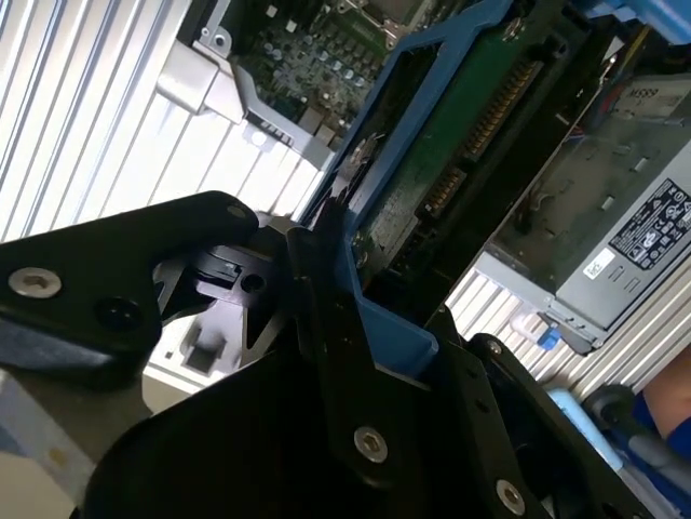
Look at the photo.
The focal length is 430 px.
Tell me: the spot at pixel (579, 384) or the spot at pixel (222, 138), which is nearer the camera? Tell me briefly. Pretty sure it's the spot at pixel (222, 138).
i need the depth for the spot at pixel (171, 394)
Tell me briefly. Its depth is about 57.6 cm.
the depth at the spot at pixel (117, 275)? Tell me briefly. The spot at pixel (117, 275) sits about 7.5 cm away.
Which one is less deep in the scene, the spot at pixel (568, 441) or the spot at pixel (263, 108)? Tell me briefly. the spot at pixel (568, 441)
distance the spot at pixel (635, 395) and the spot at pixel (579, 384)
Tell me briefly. Around 10.2 cm.
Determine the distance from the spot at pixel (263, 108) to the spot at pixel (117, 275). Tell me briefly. I'd say 24.7 cm.
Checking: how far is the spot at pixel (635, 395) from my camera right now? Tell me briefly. It's 62.2 cm away.
